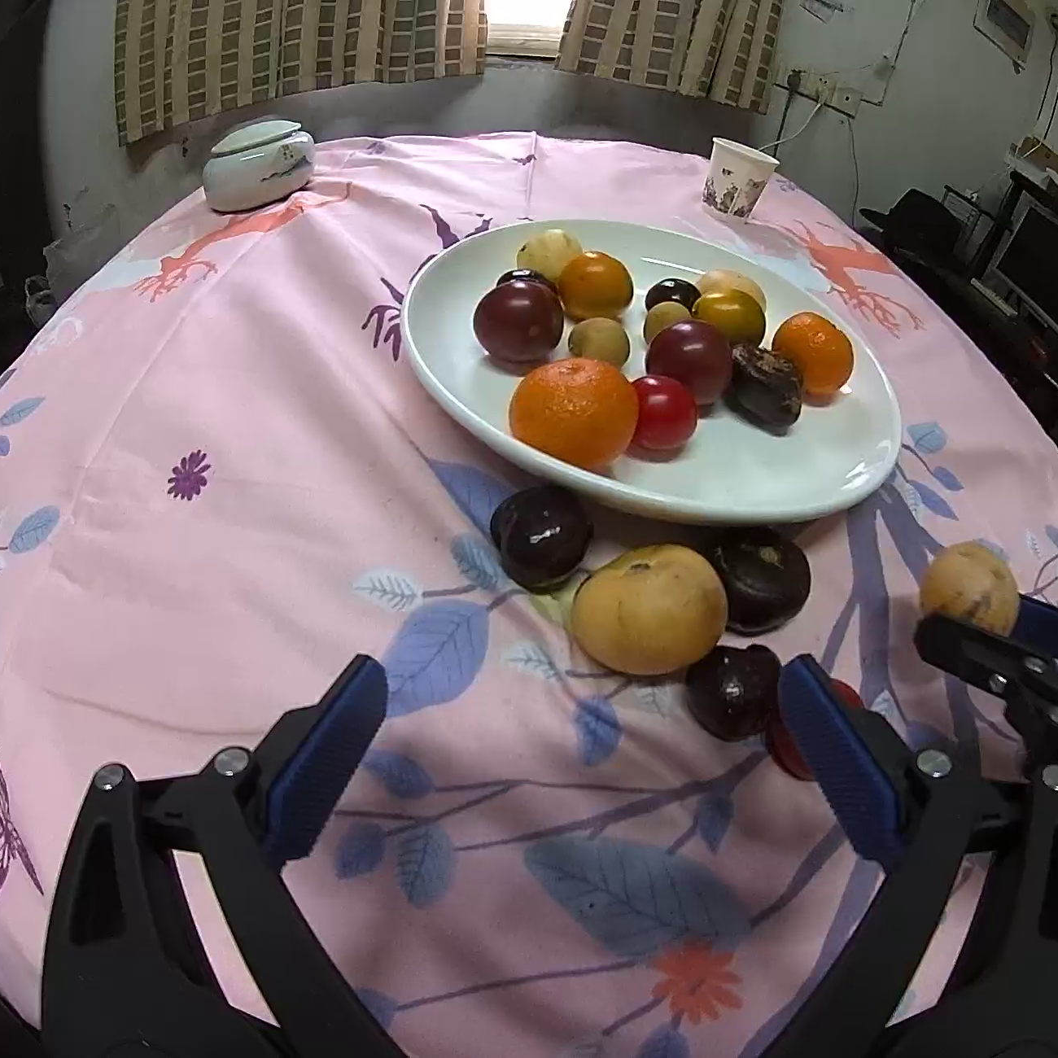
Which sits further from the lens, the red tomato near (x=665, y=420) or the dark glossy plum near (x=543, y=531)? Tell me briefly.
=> Farther: the red tomato
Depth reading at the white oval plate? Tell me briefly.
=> Close to 207 mm.
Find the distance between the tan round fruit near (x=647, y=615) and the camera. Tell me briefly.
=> 133 mm.
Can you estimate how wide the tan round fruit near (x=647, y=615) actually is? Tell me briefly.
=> Somewhere near 44 mm.
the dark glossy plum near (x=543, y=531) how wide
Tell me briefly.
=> Probably around 31 mm.
